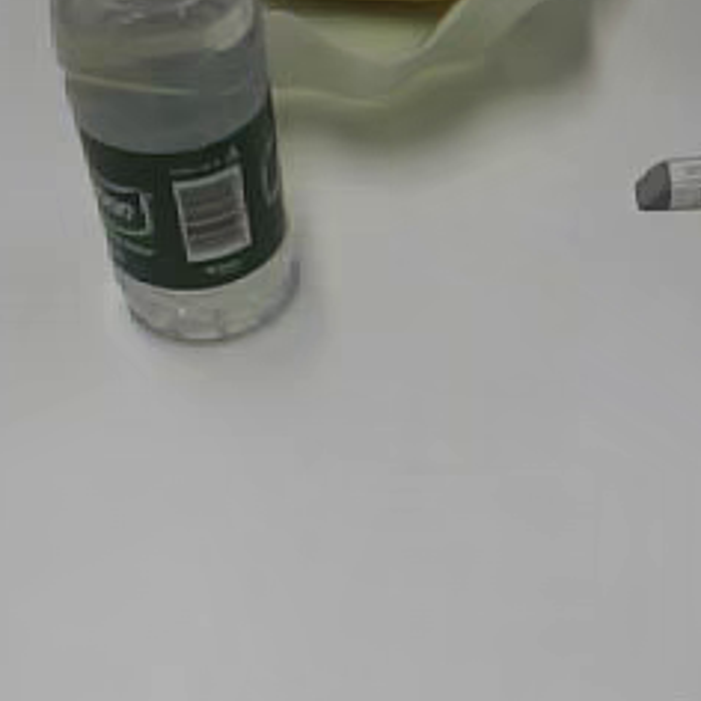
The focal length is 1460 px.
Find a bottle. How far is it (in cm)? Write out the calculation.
Location: (185, 126)
Endpoints: (77, 131), (271, 106)
Size in the image = √((271 - 77)² + (131 - 106)²) = 196 px
Actual size ≈ 5.7 cm
Distance = focal length × actual size / size in the image = 1460 × 5.7 / 196 = 42.5 cm
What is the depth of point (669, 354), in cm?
47.0
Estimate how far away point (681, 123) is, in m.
0.538
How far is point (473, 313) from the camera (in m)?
0.485
